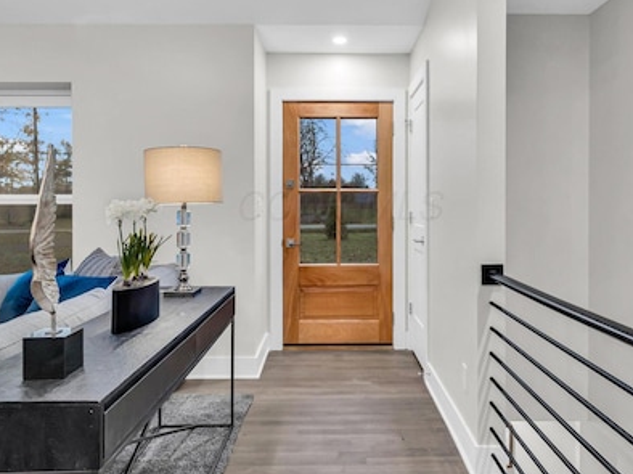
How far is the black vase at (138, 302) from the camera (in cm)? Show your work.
Edges: (136, 281), (135, 330)
True size ≈ 16.9 cm
Apparent size = √((136 - 135)² + (330 - 281)²) = 49 px
Focal length ≈ 490 px
Distance = focal length × true size / apparent size = 490 × 16.9 / 49 = 169.0 cm
